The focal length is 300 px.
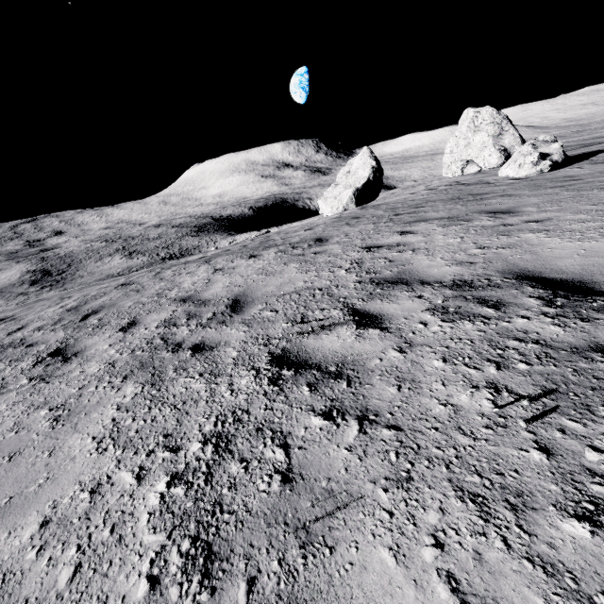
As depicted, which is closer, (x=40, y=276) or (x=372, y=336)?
(x=372, y=336)

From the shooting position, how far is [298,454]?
186cm

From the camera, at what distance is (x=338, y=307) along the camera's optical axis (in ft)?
12.7

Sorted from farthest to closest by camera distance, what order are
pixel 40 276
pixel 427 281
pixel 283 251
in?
1. pixel 40 276
2. pixel 283 251
3. pixel 427 281

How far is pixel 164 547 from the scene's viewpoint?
1.51m

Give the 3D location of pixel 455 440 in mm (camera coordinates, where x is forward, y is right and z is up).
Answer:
(1701, 864, -779)

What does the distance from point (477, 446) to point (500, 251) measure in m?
3.62

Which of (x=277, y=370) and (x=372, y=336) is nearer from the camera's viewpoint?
(x=277, y=370)

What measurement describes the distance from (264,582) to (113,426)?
1942 mm

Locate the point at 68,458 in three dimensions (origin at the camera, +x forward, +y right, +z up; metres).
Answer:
(2.31, -1.79, -1.19)

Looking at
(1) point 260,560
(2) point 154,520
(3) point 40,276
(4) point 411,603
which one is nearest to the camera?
(4) point 411,603

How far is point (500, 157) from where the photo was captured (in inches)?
1012

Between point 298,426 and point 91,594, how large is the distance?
1.27 meters

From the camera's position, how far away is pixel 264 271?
659 cm

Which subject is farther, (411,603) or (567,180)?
(567,180)

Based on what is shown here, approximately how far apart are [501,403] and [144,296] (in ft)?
24.2

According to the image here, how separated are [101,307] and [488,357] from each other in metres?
7.99

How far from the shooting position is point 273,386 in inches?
102

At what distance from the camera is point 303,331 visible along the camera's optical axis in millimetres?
3438

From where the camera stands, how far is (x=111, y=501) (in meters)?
1.85

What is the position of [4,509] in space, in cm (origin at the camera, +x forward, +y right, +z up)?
(197, -195, -135)

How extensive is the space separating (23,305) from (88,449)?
16.6 metres

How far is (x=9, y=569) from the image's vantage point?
1.58 metres
